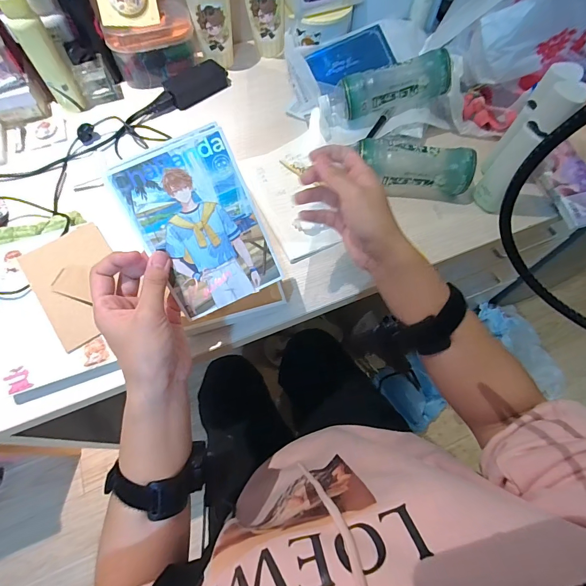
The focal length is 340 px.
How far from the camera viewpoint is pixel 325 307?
0.446 m

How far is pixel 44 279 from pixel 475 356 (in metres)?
0.495

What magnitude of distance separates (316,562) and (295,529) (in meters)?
0.031

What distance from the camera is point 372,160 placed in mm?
472

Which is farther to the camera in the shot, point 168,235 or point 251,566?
point 168,235

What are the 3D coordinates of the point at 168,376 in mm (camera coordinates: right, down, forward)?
(-101, 68, 276)

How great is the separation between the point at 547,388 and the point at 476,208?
991 mm

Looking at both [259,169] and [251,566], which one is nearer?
[251,566]

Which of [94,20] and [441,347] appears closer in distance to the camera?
[441,347]

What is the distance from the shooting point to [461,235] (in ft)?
1.592

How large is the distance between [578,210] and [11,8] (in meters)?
0.850

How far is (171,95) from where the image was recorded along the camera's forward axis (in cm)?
60.3

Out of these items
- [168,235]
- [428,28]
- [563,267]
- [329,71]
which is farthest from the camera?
[563,267]

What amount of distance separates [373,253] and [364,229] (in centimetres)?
2.4

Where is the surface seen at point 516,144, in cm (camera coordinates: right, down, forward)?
(28.6, -19.1, 43.5)

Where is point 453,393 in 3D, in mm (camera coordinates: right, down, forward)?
(159, 99, 336)

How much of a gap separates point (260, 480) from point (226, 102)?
0.643 meters

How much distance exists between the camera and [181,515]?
1.019 feet

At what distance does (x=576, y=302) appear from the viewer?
142.8cm

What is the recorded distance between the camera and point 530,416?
0.285m

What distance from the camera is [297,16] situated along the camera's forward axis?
2.005ft

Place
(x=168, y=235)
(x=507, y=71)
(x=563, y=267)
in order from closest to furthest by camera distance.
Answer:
(x=168, y=235) → (x=507, y=71) → (x=563, y=267)

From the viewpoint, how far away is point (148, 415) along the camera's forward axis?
27.4 cm
